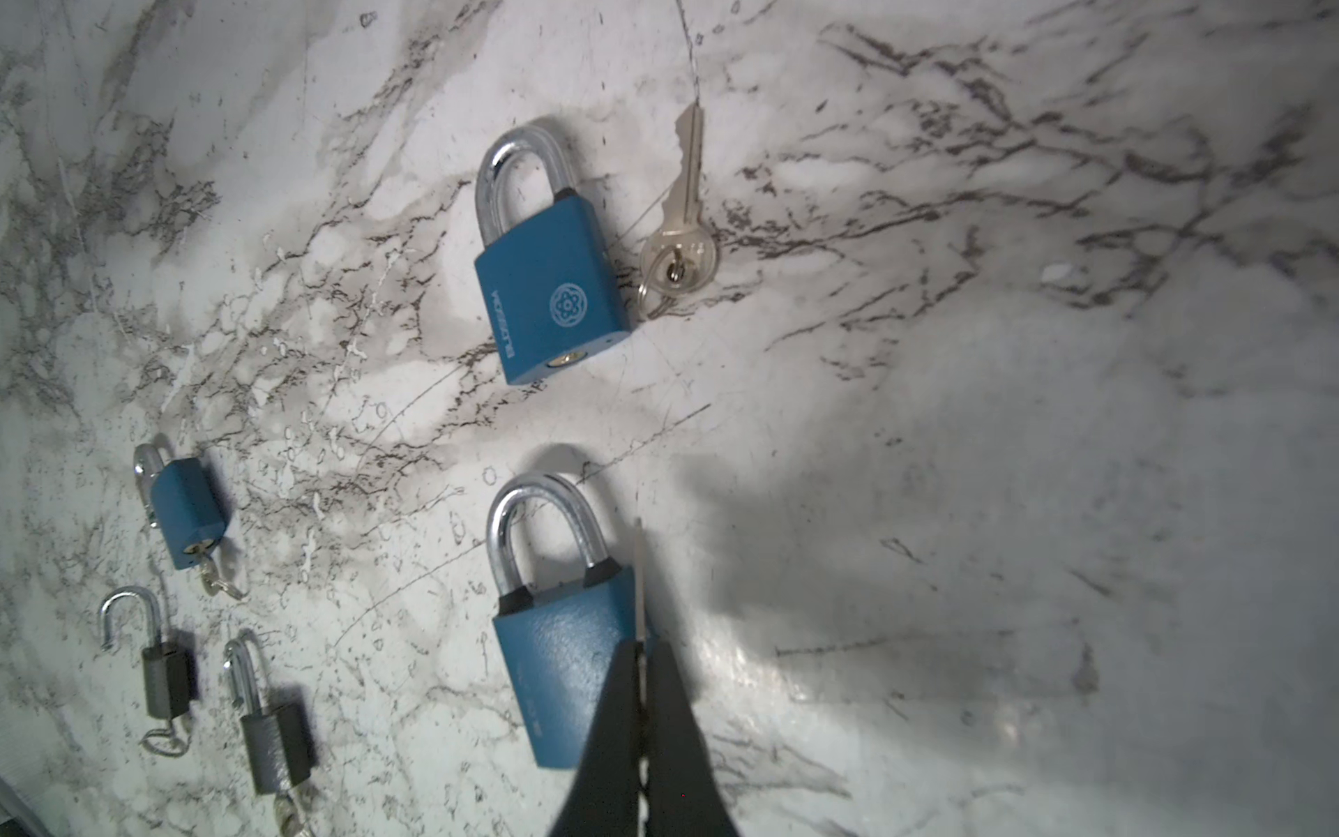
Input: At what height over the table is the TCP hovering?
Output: 0.027 meters
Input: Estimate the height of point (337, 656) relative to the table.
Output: 0.000 meters
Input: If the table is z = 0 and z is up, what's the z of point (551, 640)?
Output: 0.015 meters
